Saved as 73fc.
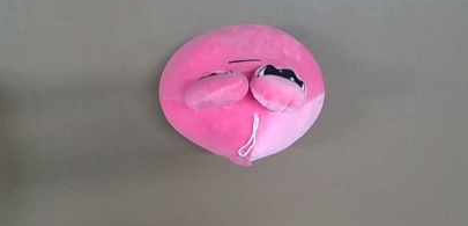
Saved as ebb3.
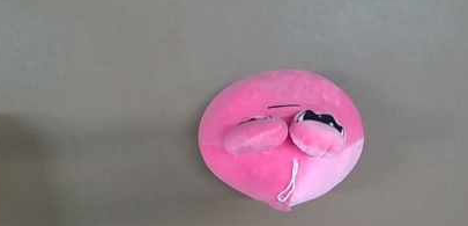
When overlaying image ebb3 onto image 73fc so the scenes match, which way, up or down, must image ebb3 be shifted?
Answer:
up
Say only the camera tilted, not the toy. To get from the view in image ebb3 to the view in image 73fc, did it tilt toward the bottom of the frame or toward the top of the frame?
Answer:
toward the bottom of the frame
